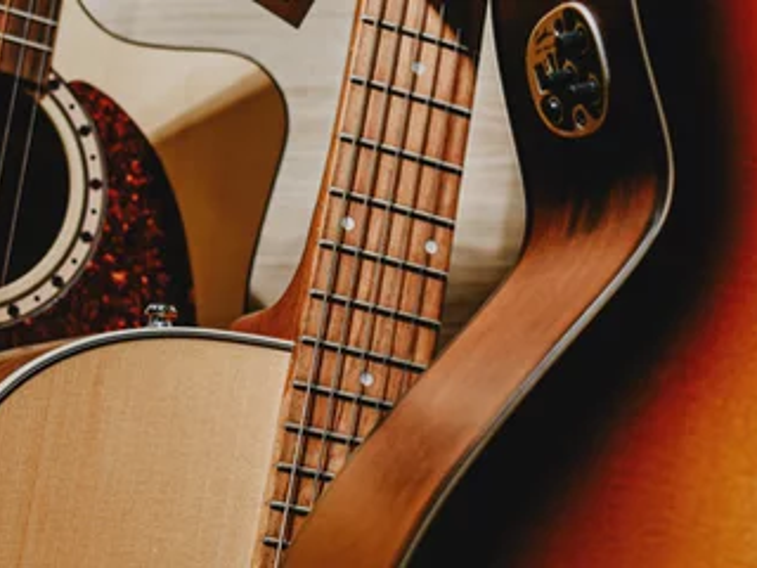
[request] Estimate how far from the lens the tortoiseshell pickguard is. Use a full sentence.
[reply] The z-distance from the camera to the tortoiseshell pickguard is 91.4 centimetres.
